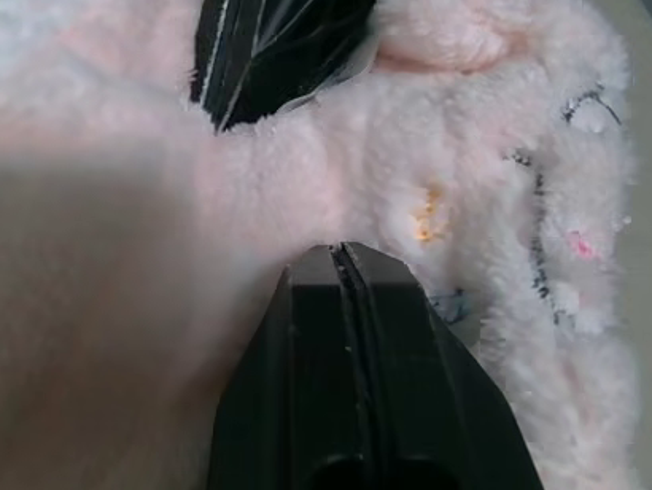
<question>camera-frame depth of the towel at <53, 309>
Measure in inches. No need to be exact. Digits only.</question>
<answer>3</answer>
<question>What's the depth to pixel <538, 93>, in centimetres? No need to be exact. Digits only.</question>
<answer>10</answer>
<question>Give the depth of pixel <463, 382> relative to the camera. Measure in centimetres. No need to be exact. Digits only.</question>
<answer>7</answer>
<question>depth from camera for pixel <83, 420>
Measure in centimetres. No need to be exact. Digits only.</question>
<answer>7</answer>
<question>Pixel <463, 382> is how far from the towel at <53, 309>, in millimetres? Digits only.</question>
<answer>48</answer>
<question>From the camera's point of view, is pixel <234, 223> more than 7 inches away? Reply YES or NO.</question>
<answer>NO</answer>
